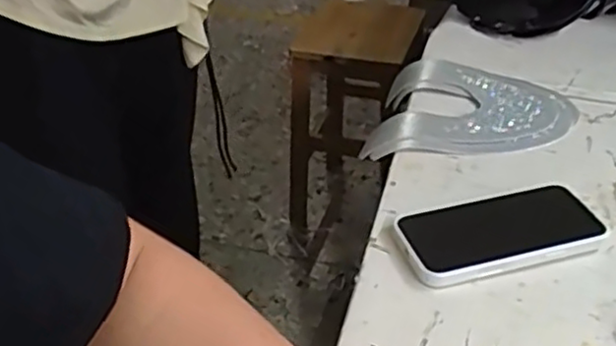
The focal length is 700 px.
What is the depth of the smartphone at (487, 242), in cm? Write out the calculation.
Opposite edges: (408, 260), (599, 219)
Actual size across the line of sight ≈ 16.1 cm
Apparent size = sqrt((599 - 408)^2 + (260 - 219)^2) = 195 px
Distance = focal length * actual size / apparent size = 700 * 16.1 / 195 = 57.8 cm
